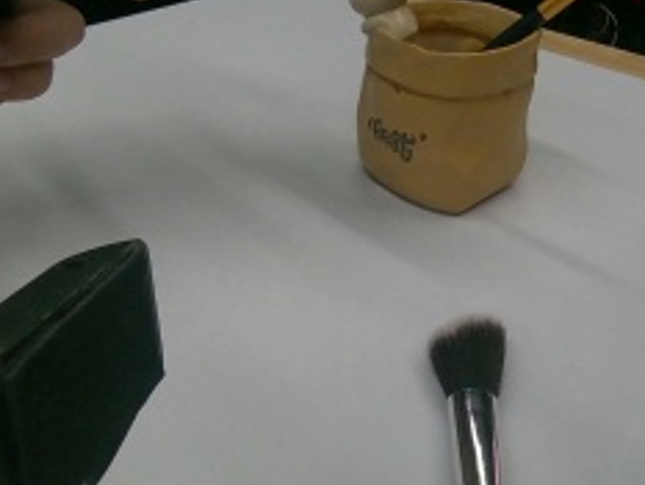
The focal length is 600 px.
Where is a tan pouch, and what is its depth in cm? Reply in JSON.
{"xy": [444, 92], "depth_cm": 24.5}
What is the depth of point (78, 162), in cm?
32.1
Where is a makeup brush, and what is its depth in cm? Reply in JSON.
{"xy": [469, 342], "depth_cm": 19.8}
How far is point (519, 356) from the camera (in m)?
0.215
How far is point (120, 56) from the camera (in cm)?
44.0
